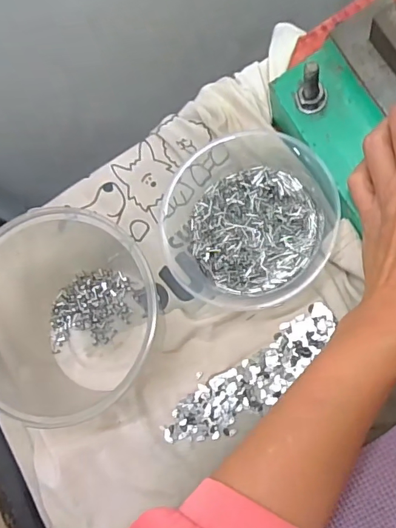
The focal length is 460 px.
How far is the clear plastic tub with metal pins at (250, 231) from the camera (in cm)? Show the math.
Endpoints: (159, 221), (340, 221)
True size: about 13.3 cm
Apparent size = 340 - 159 = 181 px
Depth = focal length * true size / apparent size = 460 * 13.3 / 181 = 33.8 cm
